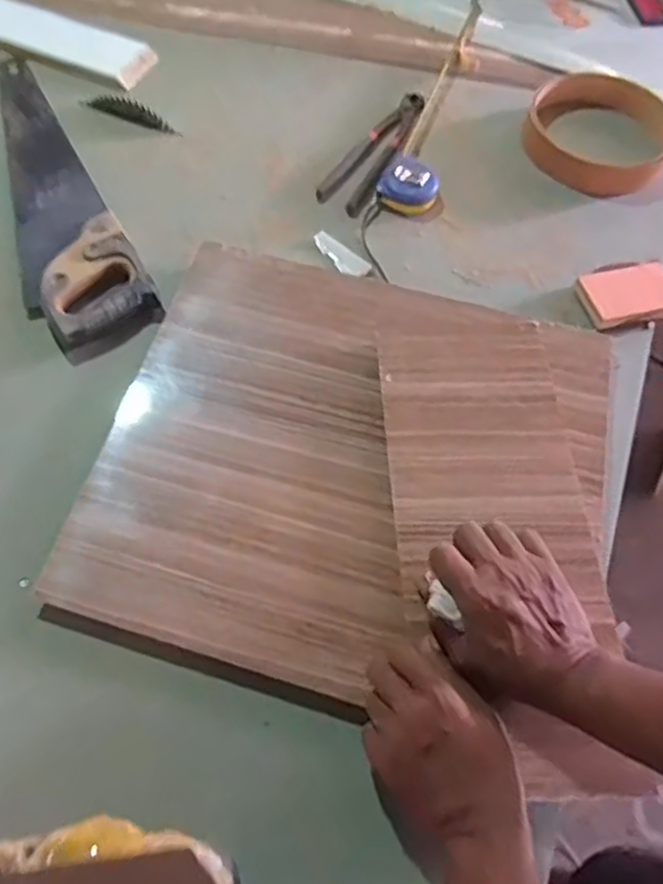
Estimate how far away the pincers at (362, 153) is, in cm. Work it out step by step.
Opposite edges: (414, 92), (323, 203)
Real size ≈ 18.0 cm
Apparent size = √((414 − 323)² + (203 − 92)²) = 144 px
Focal length ≈ 710 px
Distance from the camera = focal length × real size ÷ apparent size = 710 × 18.0 ÷ 144 = 88.8 cm
